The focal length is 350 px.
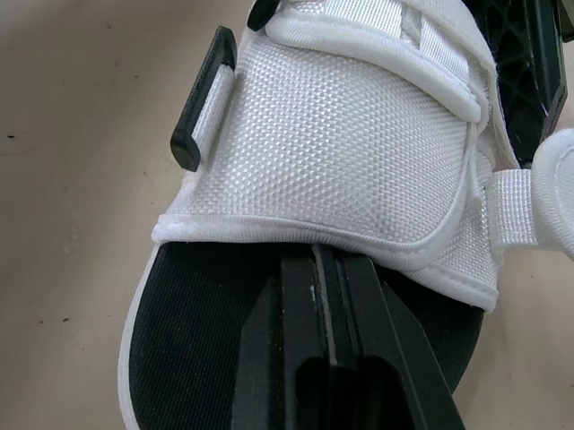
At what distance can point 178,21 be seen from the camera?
19.8 centimetres

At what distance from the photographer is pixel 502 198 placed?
0.101 metres

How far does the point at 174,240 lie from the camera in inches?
3.50

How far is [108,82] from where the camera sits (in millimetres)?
162

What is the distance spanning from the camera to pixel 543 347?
166 millimetres

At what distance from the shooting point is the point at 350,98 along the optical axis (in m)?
0.088

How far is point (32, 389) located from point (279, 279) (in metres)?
0.084

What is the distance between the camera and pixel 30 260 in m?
0.114

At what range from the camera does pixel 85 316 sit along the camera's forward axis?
0.361 ft

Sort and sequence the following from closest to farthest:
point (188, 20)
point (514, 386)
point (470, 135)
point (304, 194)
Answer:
point (304, 194)
point (470, 135)
point (514, 386)
point (188, 20)

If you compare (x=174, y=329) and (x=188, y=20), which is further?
(x=188, y=20)

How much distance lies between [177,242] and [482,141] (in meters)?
0.100

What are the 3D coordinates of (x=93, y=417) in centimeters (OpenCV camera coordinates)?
(-5.5, 5.6, 9.7)

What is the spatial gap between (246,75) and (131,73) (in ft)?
0.346

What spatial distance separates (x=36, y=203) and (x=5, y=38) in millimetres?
95

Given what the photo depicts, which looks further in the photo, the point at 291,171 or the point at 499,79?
the point at 499,79

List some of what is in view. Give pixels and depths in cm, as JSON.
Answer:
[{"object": "black footbed", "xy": [198, 313], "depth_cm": 8.7}]

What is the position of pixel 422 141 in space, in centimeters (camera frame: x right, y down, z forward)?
(3.6, -2.0, 9.5)
